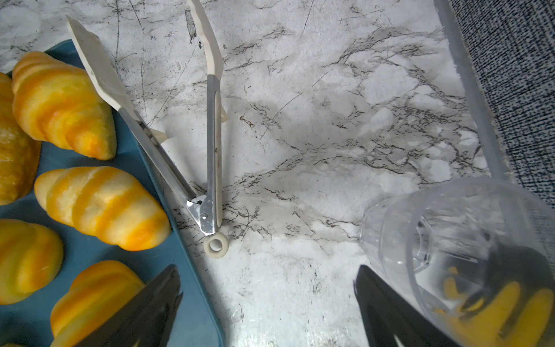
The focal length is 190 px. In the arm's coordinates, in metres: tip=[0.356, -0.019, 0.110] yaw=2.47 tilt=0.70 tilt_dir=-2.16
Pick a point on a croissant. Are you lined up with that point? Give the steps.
Croissant: pixel (62, 113)
Where the gripper would land, going straight down: (273, 246)
Offset right in the image ~ -0.195 m
Offset up in the image ~ 0.114 m
Image right, in the arm's axes = (cos(yaw), sin(yaw)) = (cos(2.47), sin(2.47)) = (-0.783, 0.622)
Image up, in the arm's axes = (-sin(yaw), cos(yaw)) = (-0.622, -0.783)
Move = offset right * image right + offset up * image up = -0.195 * (-0.783, 0.622) + 0.114 * (-0.622, -0.783) = (0.082, -0.211) m
Target = tip + move = (0.356, -0.019) + (0.082, -0.211) = (0.438, -0.230) m
Length of the move = sqrt(0.082**2 + (-0.211)**2) = 0.226 m
Lined up (within 0.02 m)? 0.226 >= 0.02, so no
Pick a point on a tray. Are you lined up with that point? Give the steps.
Tray: pixel (172, 251)
Where the gripper would land, going straight down: (273, 246)
Offset right in the image ~ -0.099 m
Offset up in the image ~ -0.004 m
Image right, in the arm's axes = (cos(yaw), sin(yaw)) = (cos(2.47), sin(2.47)) = (-0.783, 0.622)
Image up, in the arm's axes = (-sin(yaw), cos(yaw)) = (-0.622, -0.783)
Move = offset right * image right + offset up * image up = -0.099 * (-0.783, 0.622) + (-0.004) * (-0.622, -0.783) = (0.080, -0.058) m
Target = tip + move = (0.356, -0.019) + (0.080, -0.058) = (0.436, -0.077) m
Length of the move = sqrt(0.080**2 + (-0.058)**2) = 0.099 m
Lined up (within 0.02 m)? 0.099 >= 0.02, so no
